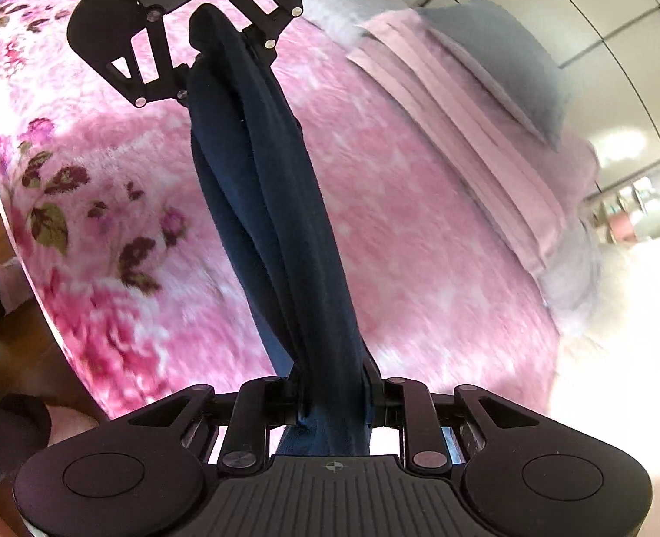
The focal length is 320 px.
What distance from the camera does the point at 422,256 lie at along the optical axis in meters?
0.641

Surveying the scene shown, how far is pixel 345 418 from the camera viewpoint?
0.105 meters

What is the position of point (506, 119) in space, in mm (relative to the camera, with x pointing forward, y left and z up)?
(654, -432, 375)

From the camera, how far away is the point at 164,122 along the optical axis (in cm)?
43.7

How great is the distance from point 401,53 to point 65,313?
0.838 meters

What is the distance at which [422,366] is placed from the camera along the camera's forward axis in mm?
528

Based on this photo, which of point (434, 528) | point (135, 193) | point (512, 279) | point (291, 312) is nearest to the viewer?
point (434, 528)

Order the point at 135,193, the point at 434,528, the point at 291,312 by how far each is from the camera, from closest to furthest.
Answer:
the point at 434,528, the point at 291,312, the point at 135,193

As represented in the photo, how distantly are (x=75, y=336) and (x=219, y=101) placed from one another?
1.042ft

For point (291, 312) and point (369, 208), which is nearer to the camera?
point (291, 312)

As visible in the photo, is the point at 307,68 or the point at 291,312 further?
the point at 307,68

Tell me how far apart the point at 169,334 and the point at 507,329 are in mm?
747

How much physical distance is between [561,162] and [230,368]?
2.922 ft

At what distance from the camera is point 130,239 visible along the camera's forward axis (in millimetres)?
350

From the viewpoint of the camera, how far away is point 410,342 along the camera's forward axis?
535 mm

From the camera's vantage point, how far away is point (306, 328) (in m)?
0.108

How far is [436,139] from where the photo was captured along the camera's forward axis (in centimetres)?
74.8

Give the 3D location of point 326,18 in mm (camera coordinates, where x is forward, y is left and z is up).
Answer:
(710, 8, 708)

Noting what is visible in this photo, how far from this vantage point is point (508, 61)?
568 millimetres

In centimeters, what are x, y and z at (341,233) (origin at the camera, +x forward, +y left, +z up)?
(54.5, -1.9, 5.9)

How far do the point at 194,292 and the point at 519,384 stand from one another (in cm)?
74.7

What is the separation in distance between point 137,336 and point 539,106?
918 mm

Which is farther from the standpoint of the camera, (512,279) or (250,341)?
(512,279)
